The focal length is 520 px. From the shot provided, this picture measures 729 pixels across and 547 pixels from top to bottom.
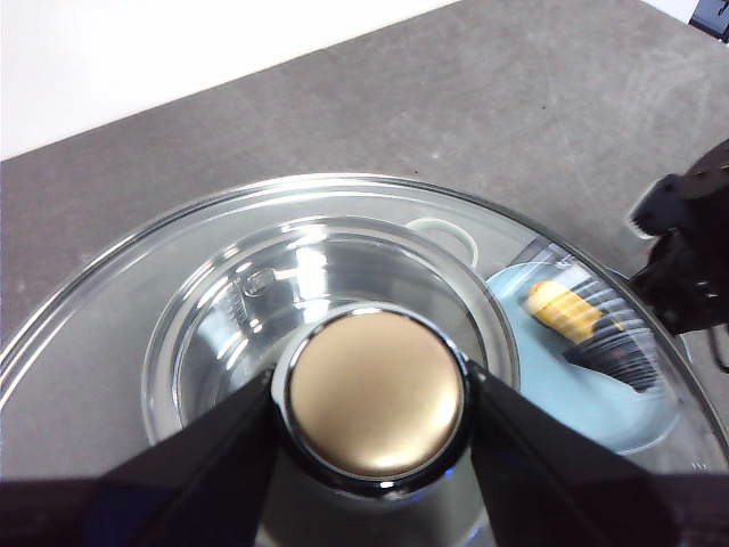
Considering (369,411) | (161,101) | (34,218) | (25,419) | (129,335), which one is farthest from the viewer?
(161,101)

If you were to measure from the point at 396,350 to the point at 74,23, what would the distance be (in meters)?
0.64

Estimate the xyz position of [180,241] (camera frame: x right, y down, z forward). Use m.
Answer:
(-0.090, -0.016, 0.243)

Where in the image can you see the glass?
(115, 343)

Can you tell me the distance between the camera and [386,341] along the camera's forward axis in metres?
0.11

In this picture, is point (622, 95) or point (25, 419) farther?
point (622, 95)

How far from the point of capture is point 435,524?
0.13m

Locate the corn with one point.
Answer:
[560, 311]

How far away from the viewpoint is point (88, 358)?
0.48m

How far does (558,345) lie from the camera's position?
491 millimetres

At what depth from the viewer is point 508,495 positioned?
0.10 metres

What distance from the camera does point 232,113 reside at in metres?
0.69

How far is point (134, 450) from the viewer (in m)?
0.43

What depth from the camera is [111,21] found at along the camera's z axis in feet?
1.94

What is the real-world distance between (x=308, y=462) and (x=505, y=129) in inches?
25.84

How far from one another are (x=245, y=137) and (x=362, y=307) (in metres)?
0.59

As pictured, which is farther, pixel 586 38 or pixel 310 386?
pixel 586 38

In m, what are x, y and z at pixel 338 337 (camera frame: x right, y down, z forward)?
(-0.007, 0.014, 0.111)

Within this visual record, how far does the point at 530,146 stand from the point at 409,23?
32.3 cm
